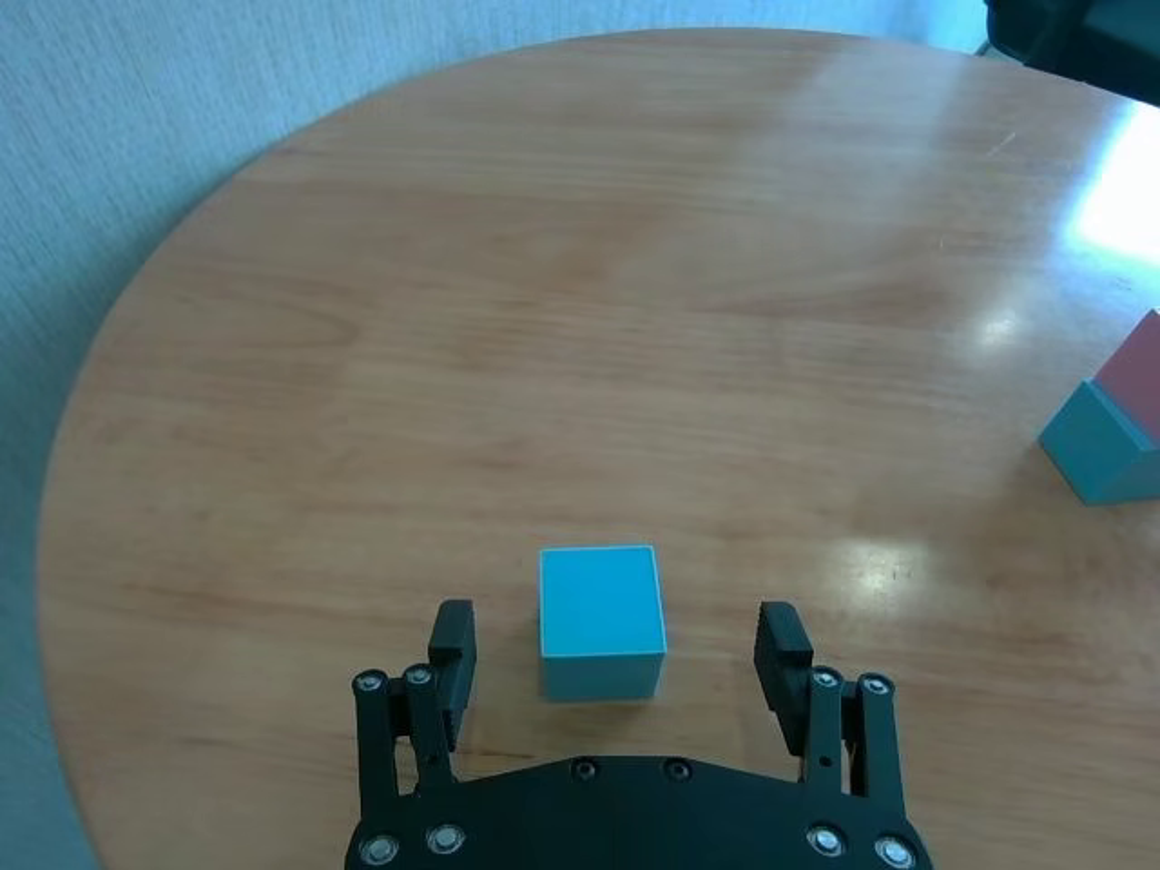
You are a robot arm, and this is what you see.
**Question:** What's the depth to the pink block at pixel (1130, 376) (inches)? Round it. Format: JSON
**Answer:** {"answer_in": 8}

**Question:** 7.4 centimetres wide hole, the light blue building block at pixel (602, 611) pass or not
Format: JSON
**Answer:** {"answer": true}

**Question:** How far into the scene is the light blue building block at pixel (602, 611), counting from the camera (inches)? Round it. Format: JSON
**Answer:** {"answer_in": 7}

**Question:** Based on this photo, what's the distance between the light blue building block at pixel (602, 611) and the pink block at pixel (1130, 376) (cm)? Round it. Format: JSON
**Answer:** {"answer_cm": 18}

